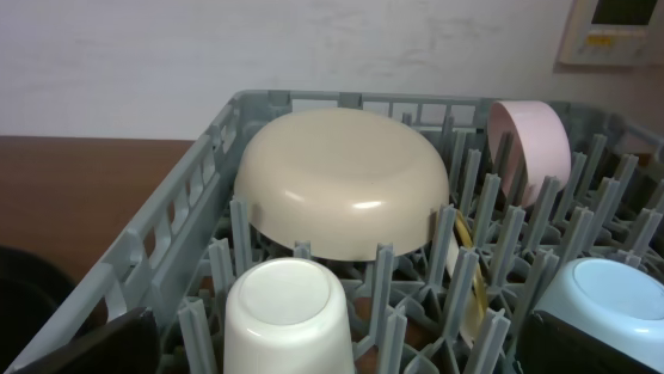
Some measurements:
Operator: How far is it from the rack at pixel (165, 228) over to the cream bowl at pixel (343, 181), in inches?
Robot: 5.4 inches
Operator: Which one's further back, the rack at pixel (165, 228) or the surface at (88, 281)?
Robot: the rack at pixel (165, 228)
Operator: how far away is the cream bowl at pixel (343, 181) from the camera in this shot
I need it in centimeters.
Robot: 29.6 centimeters
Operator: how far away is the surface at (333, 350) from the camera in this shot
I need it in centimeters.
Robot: 17.9 centimeters
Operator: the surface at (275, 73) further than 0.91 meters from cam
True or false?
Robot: false
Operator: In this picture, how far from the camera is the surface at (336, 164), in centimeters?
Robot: 31.3 centimeters
